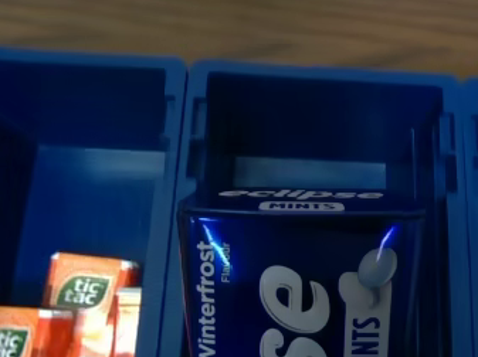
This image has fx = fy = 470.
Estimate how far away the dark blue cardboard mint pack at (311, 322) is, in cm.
7.2
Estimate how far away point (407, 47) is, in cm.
26.6
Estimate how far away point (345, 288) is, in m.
0.069
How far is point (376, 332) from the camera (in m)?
0.070
